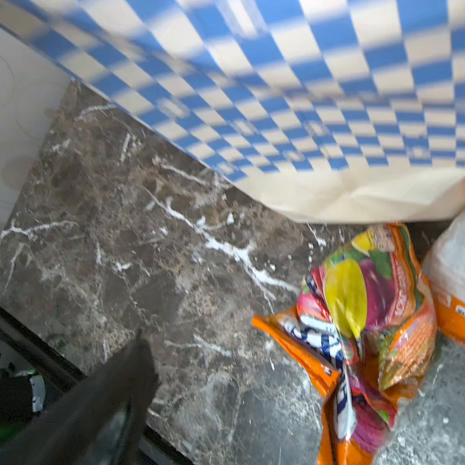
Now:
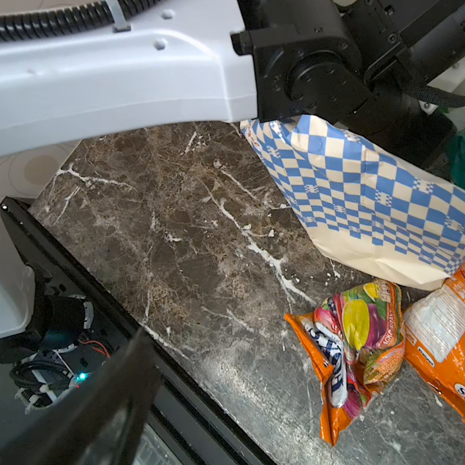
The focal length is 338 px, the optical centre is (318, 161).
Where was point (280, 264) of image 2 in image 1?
[247, 253]
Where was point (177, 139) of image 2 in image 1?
[111, 150]
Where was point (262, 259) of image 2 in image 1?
[225, 255]
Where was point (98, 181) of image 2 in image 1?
[39, 229]
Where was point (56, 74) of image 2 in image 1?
out of view
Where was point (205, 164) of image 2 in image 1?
[144, 165]
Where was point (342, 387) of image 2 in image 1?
[347, 405]
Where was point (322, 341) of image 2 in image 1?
[314, 339]
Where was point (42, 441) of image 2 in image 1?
on the gripper
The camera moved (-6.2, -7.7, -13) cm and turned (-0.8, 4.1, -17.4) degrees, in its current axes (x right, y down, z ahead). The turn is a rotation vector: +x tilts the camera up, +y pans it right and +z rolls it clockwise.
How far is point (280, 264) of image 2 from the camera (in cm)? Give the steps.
Same point in image 1: (247, 253)
Lens distortion: small, but non-square pixels can throw off triangulation
Depth by eye ≈ 45.2 cm
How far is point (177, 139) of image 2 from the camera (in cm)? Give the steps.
Same point in image 1: (111, 150)
Lens distortion: small
With the camera's turn undone = (111, 150) rotated by (0.8, -4.1, 17.4) degrees = (90, 76)
Shift in x = 90 − 177 = -87 px
Pixels from centre = 90 − 318 = -228 px
Depth = (focal length × move right − pixels from centre × move ahead) ÷ shift = (338 × (-6.2) − (-228) × (-13)) ÷ (-87) = (-2095.6 − 2964) ÷ (-87) = -5059.6 ÷ (-87) = 58.2 cm
